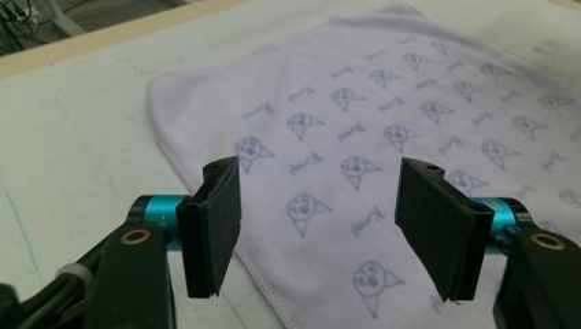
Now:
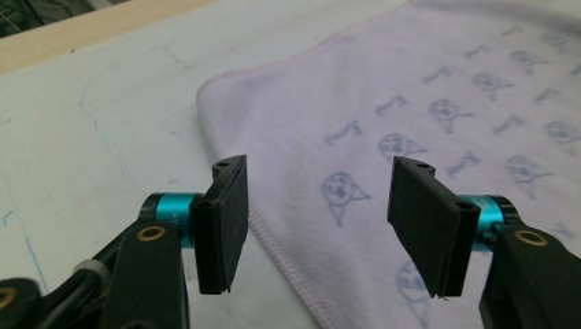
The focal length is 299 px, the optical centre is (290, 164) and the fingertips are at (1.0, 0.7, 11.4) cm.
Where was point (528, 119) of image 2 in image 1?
[408, 101]
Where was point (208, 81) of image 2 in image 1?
[155, 78]
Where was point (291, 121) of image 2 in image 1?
[220, 106]
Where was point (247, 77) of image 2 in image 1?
[187, 76]
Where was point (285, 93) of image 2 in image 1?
[218, 88]
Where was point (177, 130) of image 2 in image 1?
[131, 116]
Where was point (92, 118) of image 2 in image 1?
[64, 110]
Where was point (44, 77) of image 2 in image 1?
[27, 83]
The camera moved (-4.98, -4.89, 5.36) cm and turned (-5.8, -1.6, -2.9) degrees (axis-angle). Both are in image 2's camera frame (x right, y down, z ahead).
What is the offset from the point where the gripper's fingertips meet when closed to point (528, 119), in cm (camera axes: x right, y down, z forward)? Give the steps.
Match in image 1: (408, 101)
Lens distortion: small
Corrected for the turn = (408, 101) rotated by (5.8, 1.6, 2.9) degrees = (425, 74)
Disparity in x = 425 - 528 = -103 px
Pixels from centre = 425 - 290 = 135 px
Depth = (focal length × move right - pixels from centre × move ahead) / disparity = (299 × (-4.98) - 135 × 5.36) / (-103) = (-1489.02 - 723.6) / (-103) = -2212.62 / (-103) = 21.5 cm
Right of the camera ≈ 17.3 cm
Down from the camera ≈ -3.3 cm
Offset = (right, down, depth) - fingertips = (17.3, -3.3, 21.5) - (1.0, 0.7, 11.4) = (16.3, -4.0, 10.1) cm
Between the fingers? no
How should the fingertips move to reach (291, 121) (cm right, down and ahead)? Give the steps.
Match in image 1: (220, 106)
Lens distortion: small
Corrected for the turn = (220, 106) rotated by (5.8, 1.6, 2.9) degrees = (231, 71)
Disparity in x = 231 - 291 = -60 px
Pixels from centre = 231 - 290 = -59 px
Depth = (focal length × move right - pixels from centre × move ahead) / disparity = (299 × (-4.98) - (-59) × 5.36) / (-60) = (-1489.02 - (-316.24)) / (-60) = -1172.78 / (-60) = 19.5 cm
Right of the camera = (x - centre x) × depth / focal length = (291 - 290) × 19.5 / 299 = 0.1 cm
Down from the camera = (y - centre y) × depth / focal length = (121 - 164) × 19.5 / 299 = -2.8 cm
Offset = (right, down, depth) - fingertips = (0.1, -2.8, 19.5) - (1.0, 0.7, 11.4) = (-0.9, -3.5, 8.1) cm
Between the fingers? no
